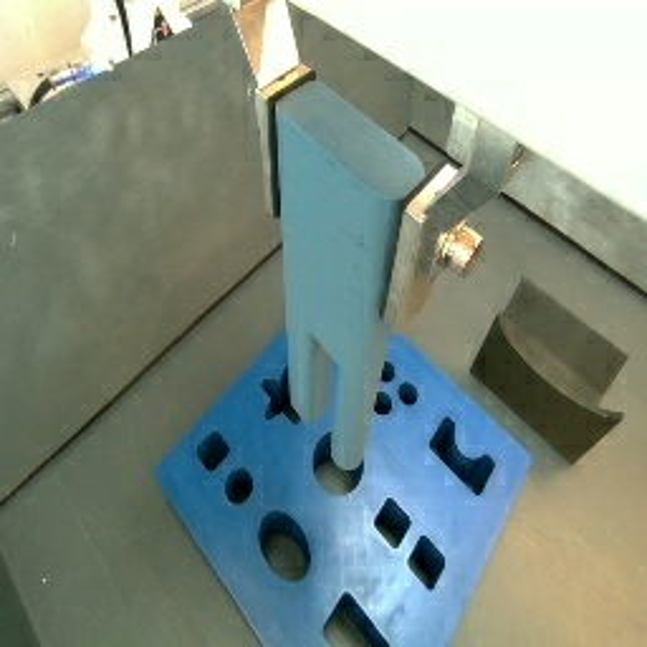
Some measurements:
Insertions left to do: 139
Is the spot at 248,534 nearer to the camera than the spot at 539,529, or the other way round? the spot at 248,534
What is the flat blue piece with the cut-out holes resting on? On a dark grey surface.
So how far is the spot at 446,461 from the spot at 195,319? 29.2 cm
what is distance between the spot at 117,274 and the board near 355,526 29.4 cm
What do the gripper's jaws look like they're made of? The gripper's jaws appear to be made of metal.
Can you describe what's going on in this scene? A gripper is holding a blue-grey block with two prongs above a blue board that has holes of various shapes cut into it. A dark block with a curved cut-out sits to the right on a grey surface. Grey panels stand behind, with a bright, cluttered area visible at the top left.
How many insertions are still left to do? There are 139 insertions left to do.
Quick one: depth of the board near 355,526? 31.4 cm
